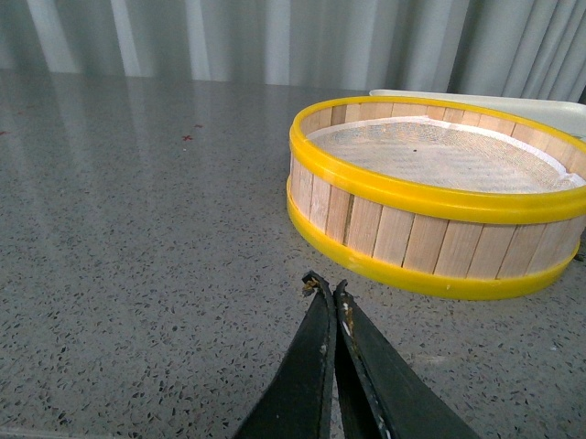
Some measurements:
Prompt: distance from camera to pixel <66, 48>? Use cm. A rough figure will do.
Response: About 69cm

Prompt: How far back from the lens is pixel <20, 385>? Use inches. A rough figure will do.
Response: About 6in

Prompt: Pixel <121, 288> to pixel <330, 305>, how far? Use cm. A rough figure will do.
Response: About 16cm

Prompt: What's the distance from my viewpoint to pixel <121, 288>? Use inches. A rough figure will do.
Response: About 8in

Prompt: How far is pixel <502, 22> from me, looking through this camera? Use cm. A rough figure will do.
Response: About 63cm

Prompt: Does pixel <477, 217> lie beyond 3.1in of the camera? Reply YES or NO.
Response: YES

